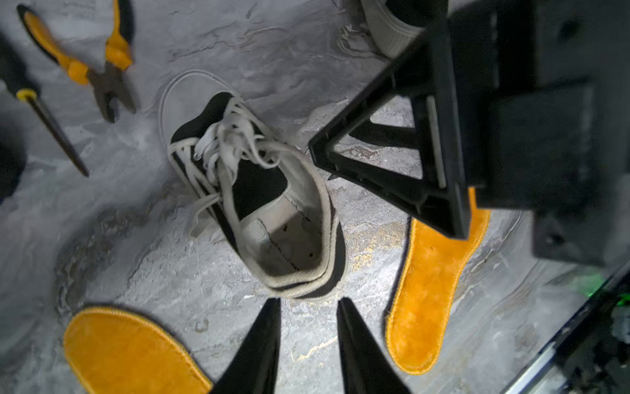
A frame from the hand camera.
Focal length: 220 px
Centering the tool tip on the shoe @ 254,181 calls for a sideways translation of 5.0 centimeters left.
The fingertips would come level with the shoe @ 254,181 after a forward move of 11.8 centimeters.
